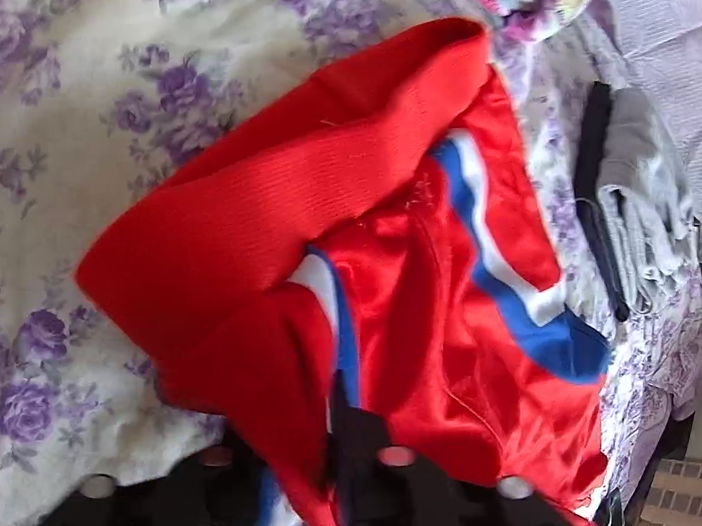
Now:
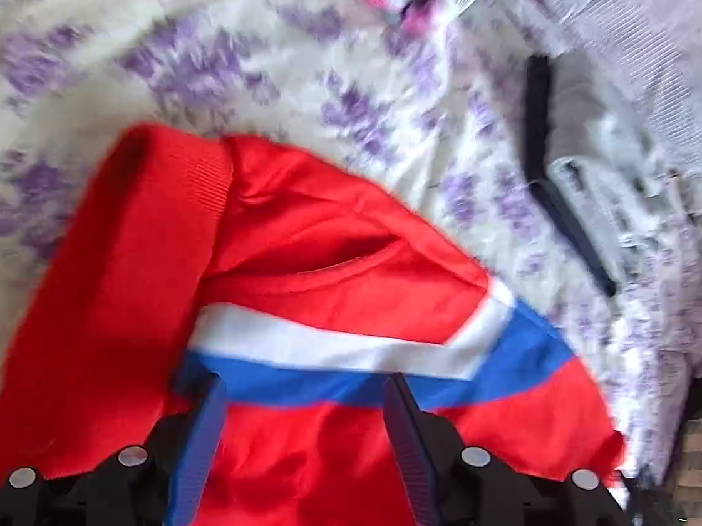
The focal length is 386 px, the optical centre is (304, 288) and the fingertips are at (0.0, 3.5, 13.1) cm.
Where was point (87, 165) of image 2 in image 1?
[238, 81]
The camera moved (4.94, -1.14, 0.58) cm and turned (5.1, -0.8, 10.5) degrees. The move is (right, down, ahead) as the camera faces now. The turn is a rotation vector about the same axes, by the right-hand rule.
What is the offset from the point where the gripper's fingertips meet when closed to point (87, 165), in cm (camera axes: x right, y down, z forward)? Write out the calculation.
Same point in image 1: (238, 81)
Lens distortion: too large to triangulate
Depth by eye ≈ 12.9 cm
Right of the camera ≈ -8.5 cm
Down from the camera ≈ -4.8 cm
Offset = (right, down, depth) − fingertips = (-8.5, -4.8, 12.9) − (0.0, 3.5, 13.1) = (-8.5, -8.3, -0.2) cm
Would the fingertips close on that exact spot? no
